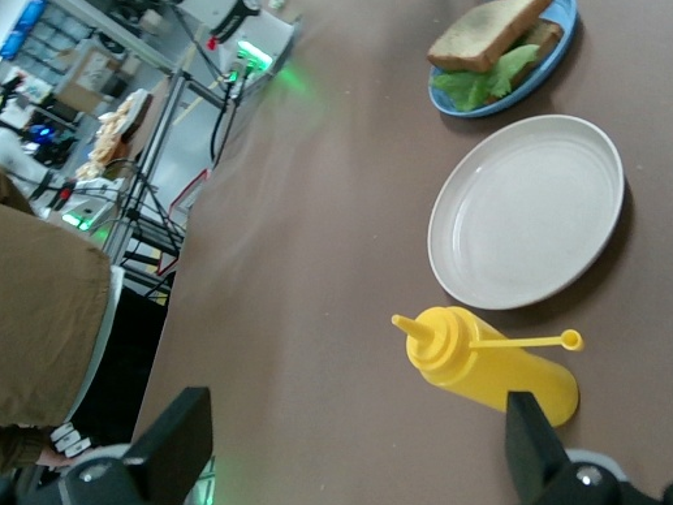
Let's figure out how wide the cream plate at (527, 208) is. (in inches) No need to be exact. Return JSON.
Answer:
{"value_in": 8}
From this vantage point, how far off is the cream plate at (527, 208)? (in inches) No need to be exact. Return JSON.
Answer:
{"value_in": 19}
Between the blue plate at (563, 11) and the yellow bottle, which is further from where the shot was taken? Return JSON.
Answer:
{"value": "blue plate"}
